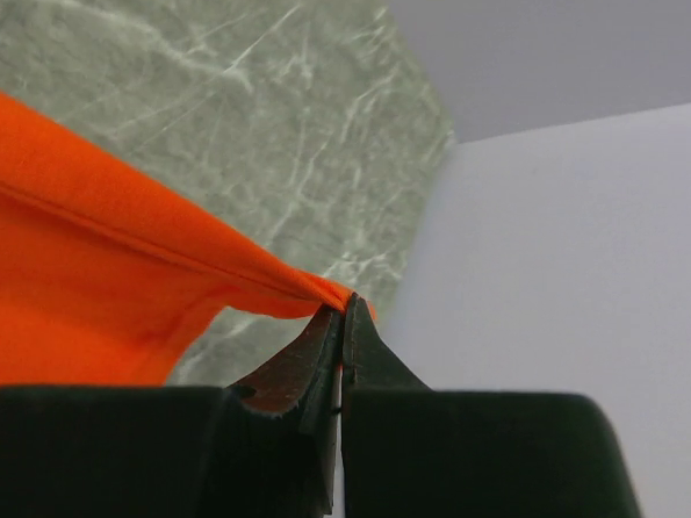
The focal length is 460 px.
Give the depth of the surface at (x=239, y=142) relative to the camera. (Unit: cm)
about 31.7 centimeters

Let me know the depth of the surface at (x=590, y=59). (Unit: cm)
about 41.7 centimeters

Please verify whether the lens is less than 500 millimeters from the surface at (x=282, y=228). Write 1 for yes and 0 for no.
1

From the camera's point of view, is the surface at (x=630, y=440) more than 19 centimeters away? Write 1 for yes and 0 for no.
1

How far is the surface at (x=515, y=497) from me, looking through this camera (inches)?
about 1.1 inches

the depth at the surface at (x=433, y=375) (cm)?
about 42.4 centimeters

